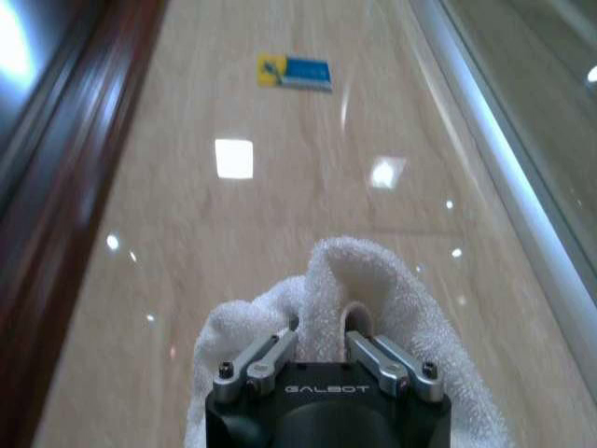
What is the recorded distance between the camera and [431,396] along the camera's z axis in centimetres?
12.4
